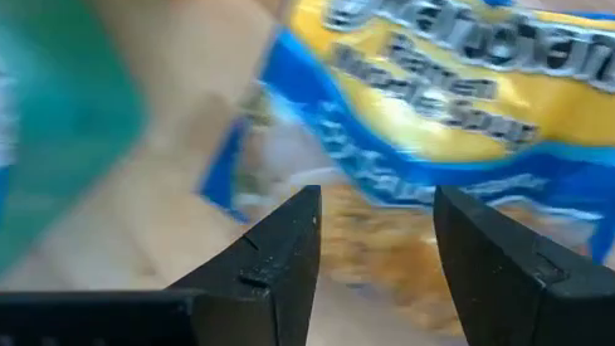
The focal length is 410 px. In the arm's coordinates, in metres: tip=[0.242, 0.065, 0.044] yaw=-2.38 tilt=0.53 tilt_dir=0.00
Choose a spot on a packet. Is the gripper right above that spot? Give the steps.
Packet: at (433, 84)
Going straight down, the gripper lands at: (400, 203)
Gap right in the picture ≈ 0.009 m
Gap up in the picture ≈ 0.034 m
Picture right, in the arm's axes = (cos(yaw), sin(yaw)) = (cos(-2.38), sin(-2.38)) = (-0.724, -0.690)
Picture up, in the arm's axes = (-sin(yaw), cos(yaw)) = (0.690, -0.724)
Move = gap right × picture right + gap up × picture up = 0.009 × (-0.724, -0.690) + 0.034 × (0.690, -0.724) = (0.017, -0.031) m
Goal = tip + move = (0.242, 0.065) + (0.017, -0.031) = (0.259, 0.034) m
Length of the move = √(0.017² + (-0.031)²) = 0.035 m
Lined up (within 0.02 m)? 0.035 ≥ 0.02, so no
